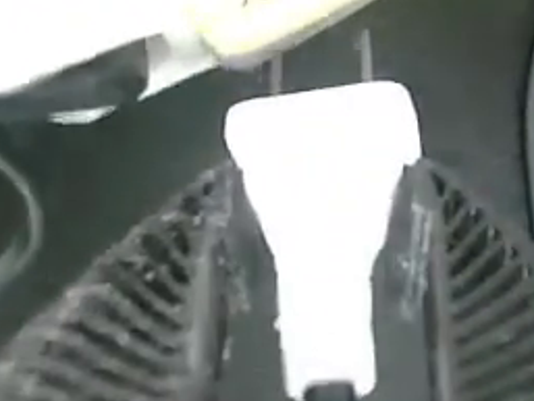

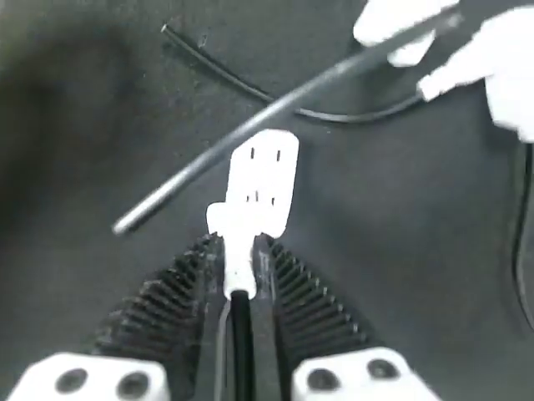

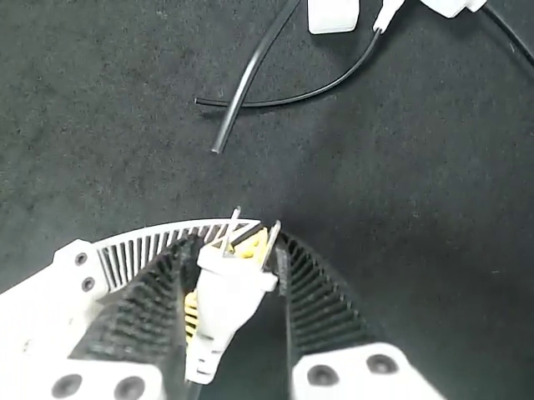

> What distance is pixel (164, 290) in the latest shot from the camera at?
101 mm.
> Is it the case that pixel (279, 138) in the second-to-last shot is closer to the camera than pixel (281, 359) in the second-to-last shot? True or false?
False.
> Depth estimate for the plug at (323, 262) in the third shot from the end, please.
123 mm.
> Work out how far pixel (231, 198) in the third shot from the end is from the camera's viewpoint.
122 mm.
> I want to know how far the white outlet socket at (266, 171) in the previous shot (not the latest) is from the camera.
168 mm.
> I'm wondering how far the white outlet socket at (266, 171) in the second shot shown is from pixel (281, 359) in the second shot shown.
95 mm.
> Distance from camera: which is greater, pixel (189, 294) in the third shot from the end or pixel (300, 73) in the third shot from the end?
Pixel (300, 73) in the third shot from the end.
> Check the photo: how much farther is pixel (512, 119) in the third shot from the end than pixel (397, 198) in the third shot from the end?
121 mm.
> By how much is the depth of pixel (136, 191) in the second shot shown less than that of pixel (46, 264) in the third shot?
50 mm.
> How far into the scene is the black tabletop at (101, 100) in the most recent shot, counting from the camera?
244 mm.
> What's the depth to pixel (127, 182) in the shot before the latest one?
189 mm.
